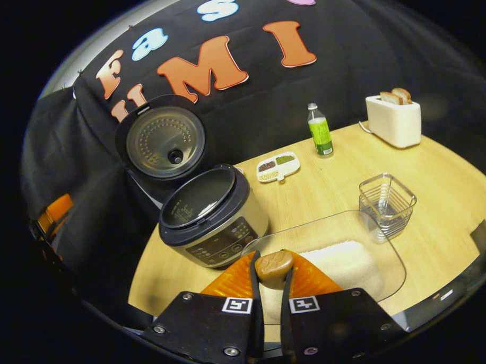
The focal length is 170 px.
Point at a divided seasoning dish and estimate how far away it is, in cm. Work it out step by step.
Position in the image: (278, 166)
Edge pixels: (257, 177), (298, 160)
Apparent size = sqrt((298 - 257)^2 + (177 - 160)^2) = 44 px
True size: about 16.5 cm
Distance from the camera = focal length * true size / apparent size = 170 * 16.5 / 44 = 63.8 cm
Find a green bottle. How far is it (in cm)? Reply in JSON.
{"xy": [320, 136], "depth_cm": 53.6}
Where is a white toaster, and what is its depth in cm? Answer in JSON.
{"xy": [395, 121], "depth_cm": 38.6}
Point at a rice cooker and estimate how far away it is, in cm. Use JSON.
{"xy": [211, 223], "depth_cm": 25.0}
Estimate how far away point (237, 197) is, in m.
0.291
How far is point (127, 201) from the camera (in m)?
0.768
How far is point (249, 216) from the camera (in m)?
0.291
